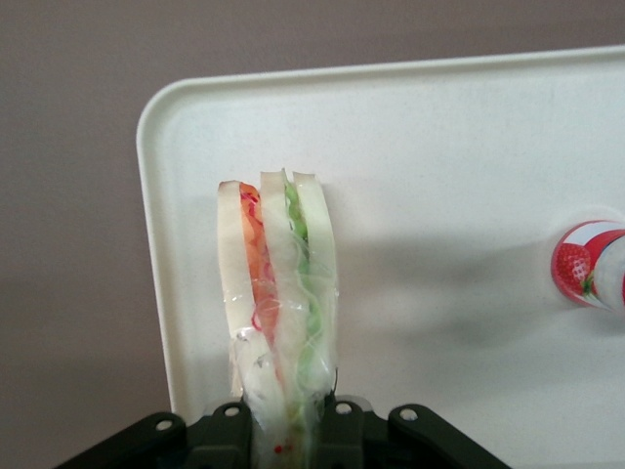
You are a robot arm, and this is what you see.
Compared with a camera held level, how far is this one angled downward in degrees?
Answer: Around 83 degrees.
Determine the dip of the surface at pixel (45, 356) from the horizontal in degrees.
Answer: Around 0 degrees.
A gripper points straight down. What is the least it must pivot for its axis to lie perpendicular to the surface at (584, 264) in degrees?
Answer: Around 86 degrees.
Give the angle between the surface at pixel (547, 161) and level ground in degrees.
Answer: Around 1 degree.
